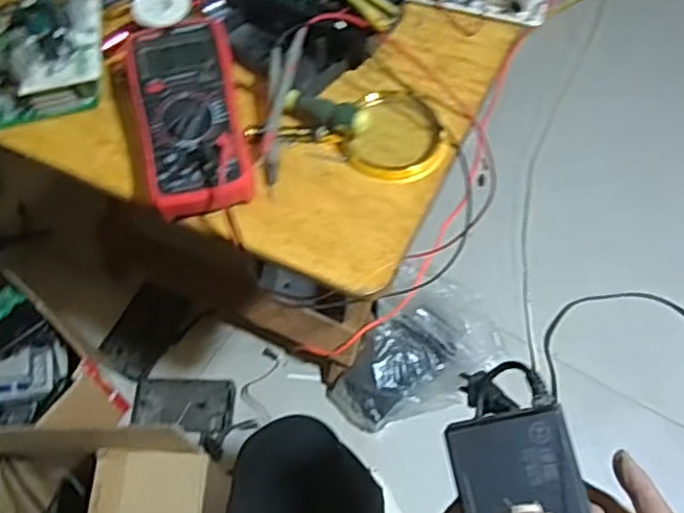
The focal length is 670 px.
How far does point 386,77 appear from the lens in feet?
2.025

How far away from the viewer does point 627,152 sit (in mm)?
1257

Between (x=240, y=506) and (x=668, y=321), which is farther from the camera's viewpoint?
(x=668, y=321)

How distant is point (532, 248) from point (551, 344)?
0.175m

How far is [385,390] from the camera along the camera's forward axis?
0.940 m

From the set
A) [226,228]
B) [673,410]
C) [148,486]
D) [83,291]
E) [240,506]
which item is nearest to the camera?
[226,228]

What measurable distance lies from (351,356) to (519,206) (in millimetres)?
426

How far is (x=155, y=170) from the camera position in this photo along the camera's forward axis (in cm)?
54.6

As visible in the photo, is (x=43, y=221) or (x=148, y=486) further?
(x=43, y=221)

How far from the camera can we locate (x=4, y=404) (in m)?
0.908

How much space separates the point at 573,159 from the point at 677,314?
13.10 inches

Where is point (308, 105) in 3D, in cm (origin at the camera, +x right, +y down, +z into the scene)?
(-3.0, -13.3, 58.7)

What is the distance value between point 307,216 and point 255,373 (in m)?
0.545

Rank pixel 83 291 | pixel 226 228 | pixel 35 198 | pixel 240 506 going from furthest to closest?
pixel 35 198, pixel 83 291, pixel 240 506, pixel 226 228

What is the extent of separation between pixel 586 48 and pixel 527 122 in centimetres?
23.3

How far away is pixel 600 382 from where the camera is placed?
103.2cm

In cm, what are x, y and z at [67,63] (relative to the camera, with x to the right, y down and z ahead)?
(-25.2, -17.8, 61.1)

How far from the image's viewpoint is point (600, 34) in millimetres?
1326

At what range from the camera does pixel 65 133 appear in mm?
622

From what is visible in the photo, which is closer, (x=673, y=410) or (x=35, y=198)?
(x=673, y=410)

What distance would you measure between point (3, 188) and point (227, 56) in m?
0.821

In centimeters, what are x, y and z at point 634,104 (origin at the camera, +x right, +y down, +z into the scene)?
(56.9, -29.5, 129.6)

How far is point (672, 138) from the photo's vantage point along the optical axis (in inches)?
50.15
